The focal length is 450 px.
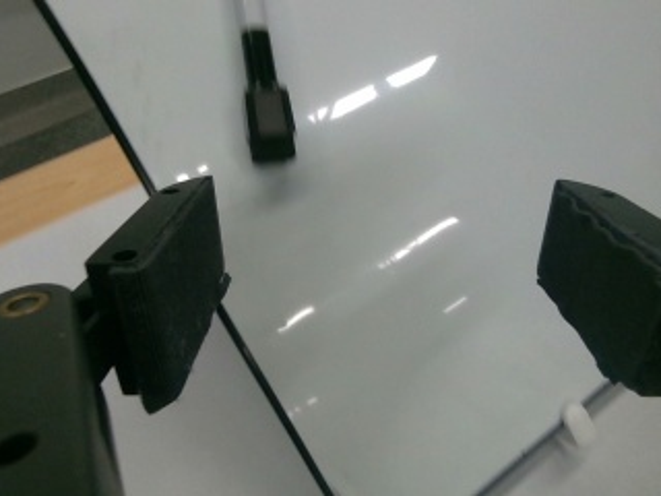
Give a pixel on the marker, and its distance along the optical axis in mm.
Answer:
[267, 98], 159 mm

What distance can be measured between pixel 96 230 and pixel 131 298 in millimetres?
297

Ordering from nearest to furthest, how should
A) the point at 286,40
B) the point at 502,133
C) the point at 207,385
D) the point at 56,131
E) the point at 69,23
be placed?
the point at 69,23, the point at 286,40, the point at 502,133, the point at 207,385, the point at 56,131

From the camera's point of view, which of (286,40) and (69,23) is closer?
(69,23)

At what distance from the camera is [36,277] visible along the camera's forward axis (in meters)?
0.321

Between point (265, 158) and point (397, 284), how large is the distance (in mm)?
71

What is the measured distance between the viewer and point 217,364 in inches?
10.47

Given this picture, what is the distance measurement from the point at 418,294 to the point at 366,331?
0.088 feet

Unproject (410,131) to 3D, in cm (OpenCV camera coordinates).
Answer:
(3.3, -4.8, 18.3)

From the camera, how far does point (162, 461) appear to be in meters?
0.239

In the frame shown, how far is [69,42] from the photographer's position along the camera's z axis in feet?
0.482

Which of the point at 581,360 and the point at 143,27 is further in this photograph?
the point at 581,360

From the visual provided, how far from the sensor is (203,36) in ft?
0.521

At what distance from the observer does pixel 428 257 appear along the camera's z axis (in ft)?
0.607

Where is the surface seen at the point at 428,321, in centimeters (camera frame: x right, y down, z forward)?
(4.1, 3.1, 18.5)

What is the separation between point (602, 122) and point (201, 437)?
26.2cm

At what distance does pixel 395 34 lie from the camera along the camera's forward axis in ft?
0.593

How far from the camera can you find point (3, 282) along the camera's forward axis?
324 millimetres
